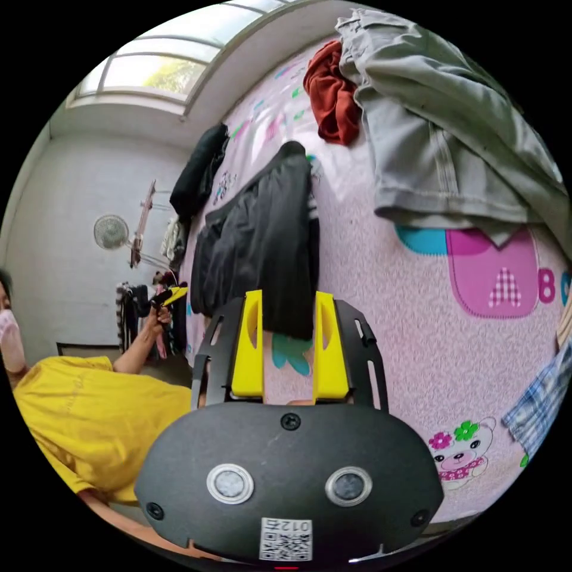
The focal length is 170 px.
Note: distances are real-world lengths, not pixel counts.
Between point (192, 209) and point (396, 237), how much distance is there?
93.9cm

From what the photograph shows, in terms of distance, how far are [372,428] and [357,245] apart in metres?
0.19

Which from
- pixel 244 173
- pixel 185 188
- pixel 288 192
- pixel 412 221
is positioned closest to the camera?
pixel 412 221

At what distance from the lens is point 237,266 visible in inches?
10.33

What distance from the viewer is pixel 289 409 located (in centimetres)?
4.7

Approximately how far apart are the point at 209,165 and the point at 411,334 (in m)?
0.97

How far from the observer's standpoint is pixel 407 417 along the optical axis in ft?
0.40

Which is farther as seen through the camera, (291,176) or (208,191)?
(208,191)

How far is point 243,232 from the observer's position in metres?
0.26

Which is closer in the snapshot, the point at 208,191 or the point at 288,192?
the point at 288,192

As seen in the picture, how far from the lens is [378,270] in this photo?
0.555 feet

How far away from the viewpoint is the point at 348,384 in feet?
0.20

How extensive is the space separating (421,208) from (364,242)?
7.7 cm

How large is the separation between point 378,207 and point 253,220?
19.3 centimetres

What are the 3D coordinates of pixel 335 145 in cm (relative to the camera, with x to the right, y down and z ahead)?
(8.1, -24.9, 21.2)

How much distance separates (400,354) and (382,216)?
0.475 ft

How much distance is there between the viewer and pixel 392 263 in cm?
15.7

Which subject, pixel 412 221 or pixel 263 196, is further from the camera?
pixel 263 196

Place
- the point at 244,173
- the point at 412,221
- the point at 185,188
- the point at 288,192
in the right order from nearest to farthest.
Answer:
the point at 412,221 → the point at 288,192 → the point at 244,173 → the point at 185,188

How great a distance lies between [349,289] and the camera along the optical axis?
0.19 m

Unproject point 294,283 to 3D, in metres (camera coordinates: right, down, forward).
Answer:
(0.008, -0.009, 0.197)

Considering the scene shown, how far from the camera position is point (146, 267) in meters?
1.20

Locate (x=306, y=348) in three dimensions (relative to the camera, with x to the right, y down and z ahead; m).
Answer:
(0.027, 0.080, 0.227)
